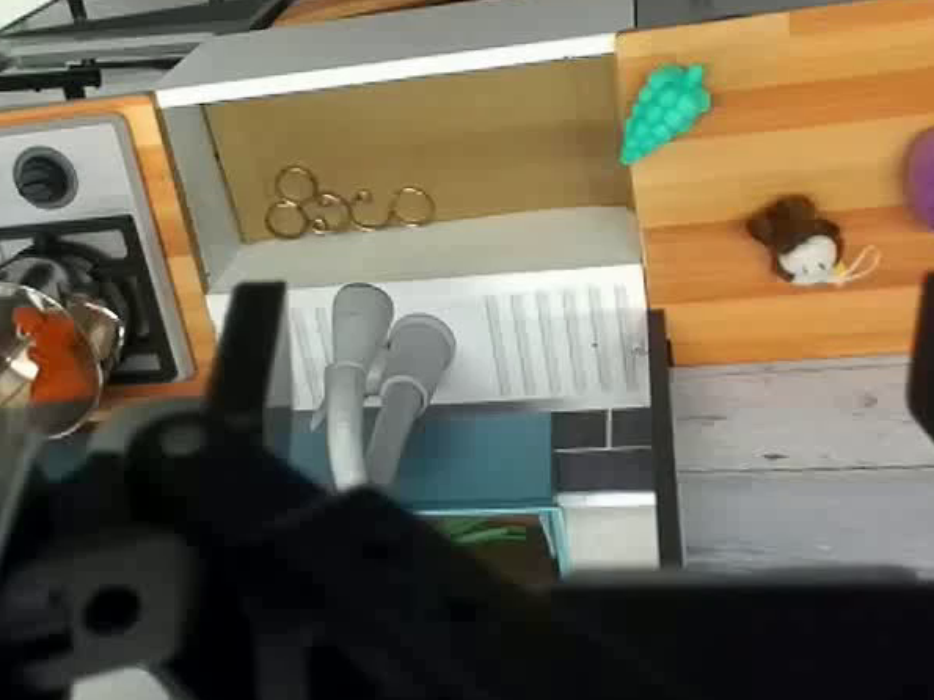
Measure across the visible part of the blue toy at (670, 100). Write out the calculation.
Actual size ≈ 7.4 cm
Edge pixels: (620, 151), (702, 69)
Apparent size = √((702 − 620)² + (151 − 69)²) = 116 px
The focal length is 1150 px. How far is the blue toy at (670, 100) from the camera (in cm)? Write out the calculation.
Distance = focal length × actual size ÷ apparent size = 1150 × 7.4 ÷ 116 = 73.4 cm
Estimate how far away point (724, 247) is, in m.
0.777
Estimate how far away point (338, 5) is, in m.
1.090
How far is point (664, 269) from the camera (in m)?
0.793
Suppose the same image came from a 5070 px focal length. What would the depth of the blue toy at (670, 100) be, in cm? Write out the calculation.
Distance = focal length × actual size ÷ apparent size = 5070 × 7.4 ÷ 116 = 323.4 cm
